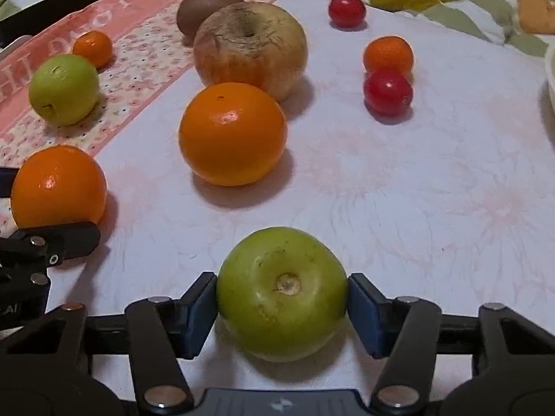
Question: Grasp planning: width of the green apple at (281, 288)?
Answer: approx. 0.044 meters

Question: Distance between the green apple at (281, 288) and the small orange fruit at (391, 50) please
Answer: approx. 0.194 meters

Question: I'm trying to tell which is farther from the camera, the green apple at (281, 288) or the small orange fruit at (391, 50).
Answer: the small orange fruit

